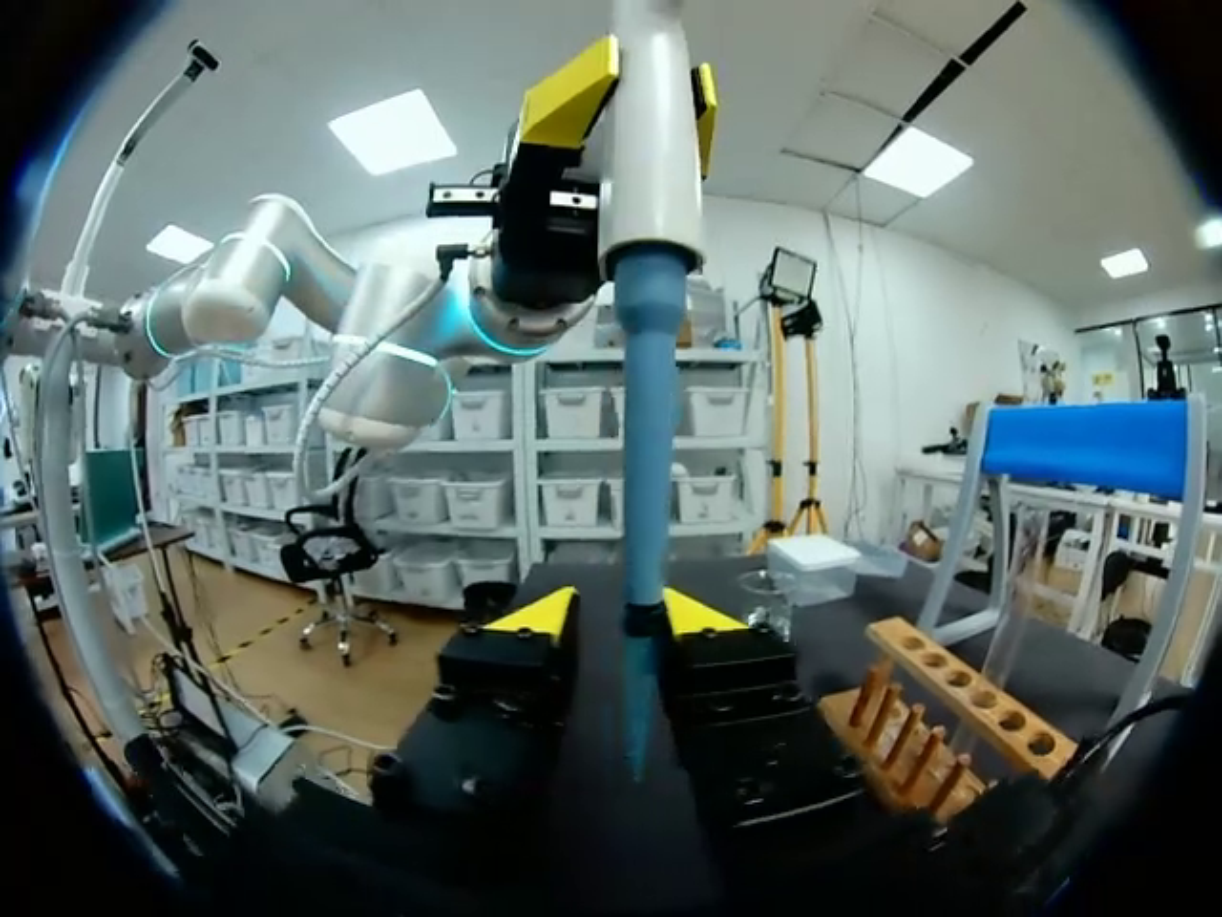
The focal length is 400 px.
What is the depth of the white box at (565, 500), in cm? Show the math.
True span ~ 25.0 cm
Edges: (543, 499), (597, 502)
Apparent span = sqrt((597 - 543)**2 + (502 - 499)**2) = 54 px
Distance = focal length * true span / apparent span = 400 * 25.0 / 54 = 185.2 cm
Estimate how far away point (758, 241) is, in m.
2.351
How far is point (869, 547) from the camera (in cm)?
59.3
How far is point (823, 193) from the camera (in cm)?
212.6
